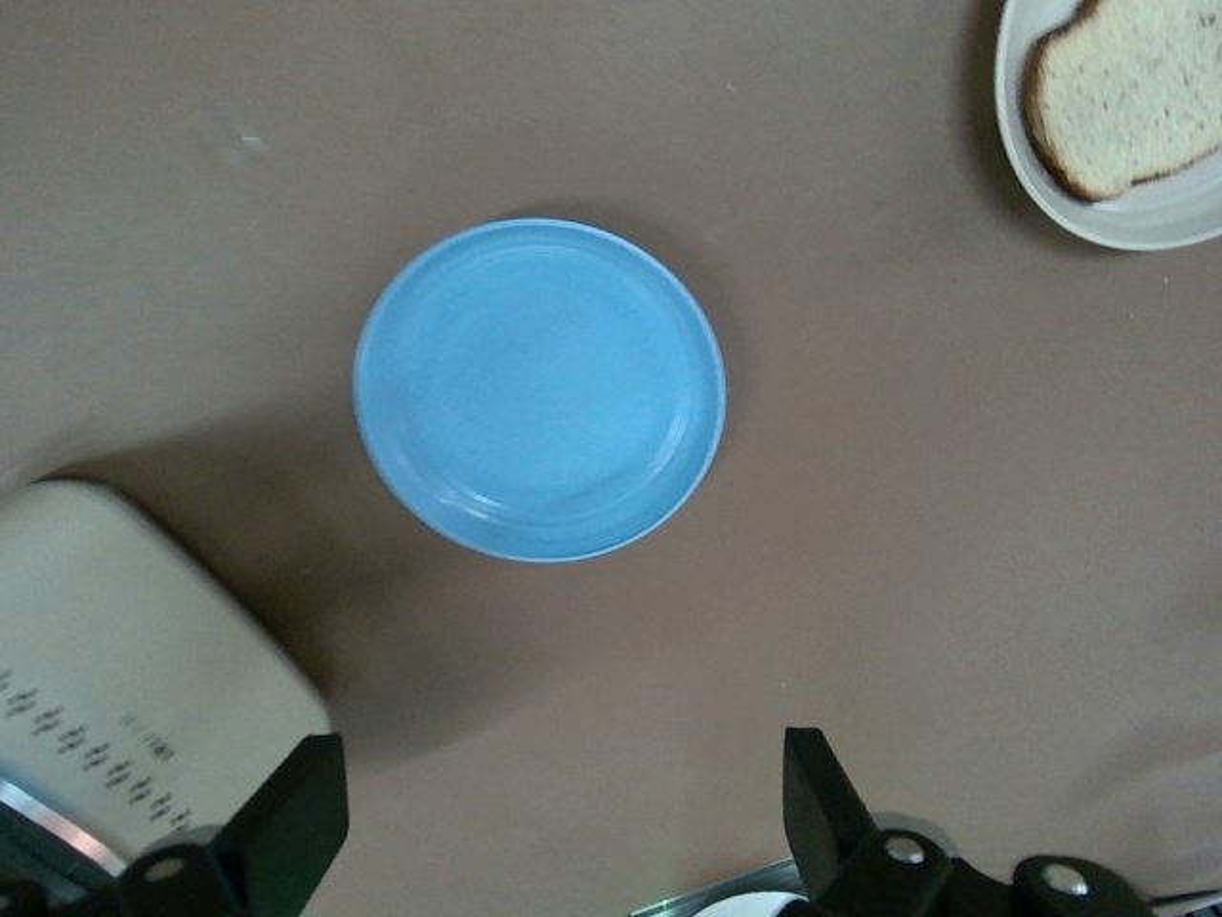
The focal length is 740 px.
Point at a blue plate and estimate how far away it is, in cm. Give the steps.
Location: (541, 383)
Endpoints: (356, 389), (724, 389)
Size in the image = 724 - 356 = 368 px
Actual size ≈ 19.9 cm
Depth = focal length · actual size / size in the image = 740 · 19.9 / 368 = 40.0 cm
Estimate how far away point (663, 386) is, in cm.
41.7
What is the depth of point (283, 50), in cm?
34.5
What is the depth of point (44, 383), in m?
0.408
